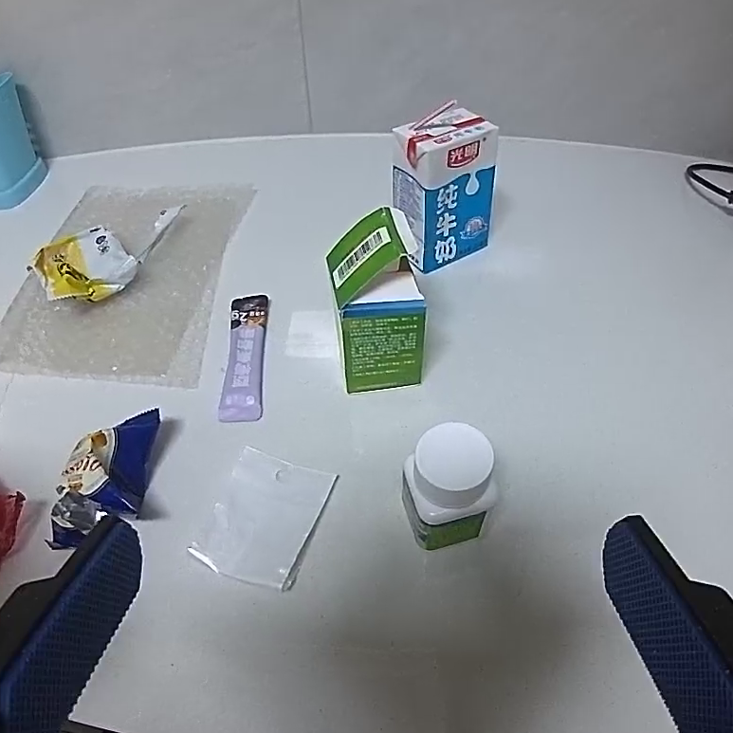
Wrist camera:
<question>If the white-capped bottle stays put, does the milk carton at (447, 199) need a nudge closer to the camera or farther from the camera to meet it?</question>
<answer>closer</answer>
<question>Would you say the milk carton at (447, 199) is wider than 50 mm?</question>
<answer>yes</answer>
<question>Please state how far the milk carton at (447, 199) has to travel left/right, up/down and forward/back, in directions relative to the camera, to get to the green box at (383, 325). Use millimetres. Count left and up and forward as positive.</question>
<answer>[46, -94, -74]</answer>
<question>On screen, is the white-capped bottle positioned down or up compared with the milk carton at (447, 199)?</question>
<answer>down</answer>
